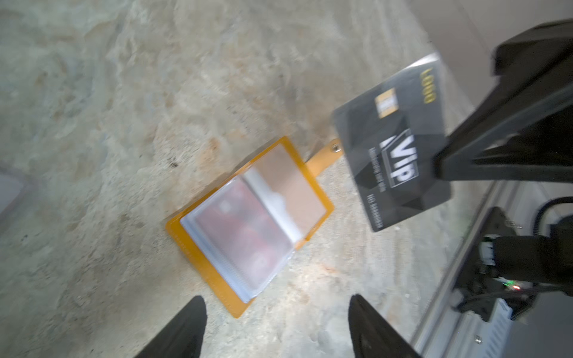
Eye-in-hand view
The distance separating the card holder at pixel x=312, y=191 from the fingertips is 16.4 centimeters.
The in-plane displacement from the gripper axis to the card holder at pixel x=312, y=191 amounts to 4.8 centimeters to the right and 2.3 centimeters down.
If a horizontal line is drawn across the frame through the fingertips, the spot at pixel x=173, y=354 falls below it.
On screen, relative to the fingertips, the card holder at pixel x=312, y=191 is higher.
